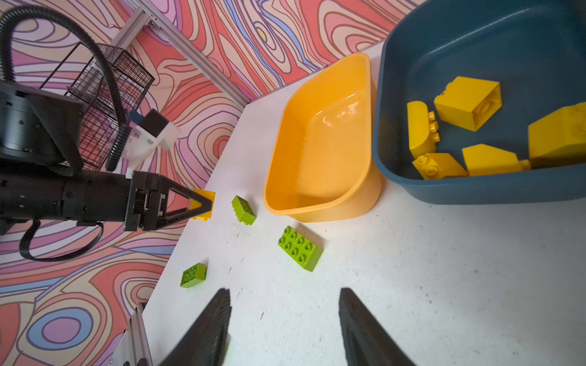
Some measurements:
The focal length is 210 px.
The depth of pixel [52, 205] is 21.0 cm.
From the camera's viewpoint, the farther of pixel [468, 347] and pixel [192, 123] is pixel [192, 123].
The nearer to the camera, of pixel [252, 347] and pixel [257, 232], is pixel [252, 347].
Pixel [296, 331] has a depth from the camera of 25.0 cm.
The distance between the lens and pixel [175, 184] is 27.6 cm.
